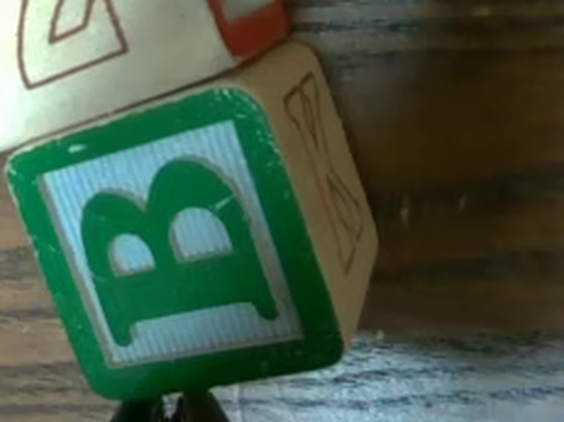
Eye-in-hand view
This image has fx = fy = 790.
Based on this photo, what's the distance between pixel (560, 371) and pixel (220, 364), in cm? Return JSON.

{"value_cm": 4.7}

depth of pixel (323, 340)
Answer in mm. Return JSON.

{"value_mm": 85}

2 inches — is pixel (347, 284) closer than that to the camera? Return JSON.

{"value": false}

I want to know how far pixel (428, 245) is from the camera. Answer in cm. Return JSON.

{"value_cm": 10.7}

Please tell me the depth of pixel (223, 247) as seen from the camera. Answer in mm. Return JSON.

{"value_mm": 83}

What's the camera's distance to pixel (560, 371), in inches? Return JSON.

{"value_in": 4.3}

